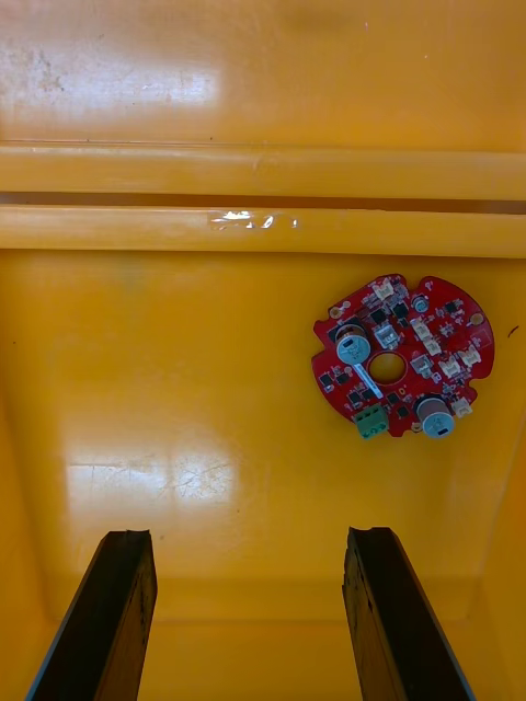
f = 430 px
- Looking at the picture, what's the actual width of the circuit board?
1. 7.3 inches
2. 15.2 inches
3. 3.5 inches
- 3. 3.5 inches
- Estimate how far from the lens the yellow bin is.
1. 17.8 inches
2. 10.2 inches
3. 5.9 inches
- 3. 5.9 inches
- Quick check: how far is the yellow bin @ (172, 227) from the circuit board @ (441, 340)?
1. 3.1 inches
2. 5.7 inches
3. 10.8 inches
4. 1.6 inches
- 2. 5.7 inches
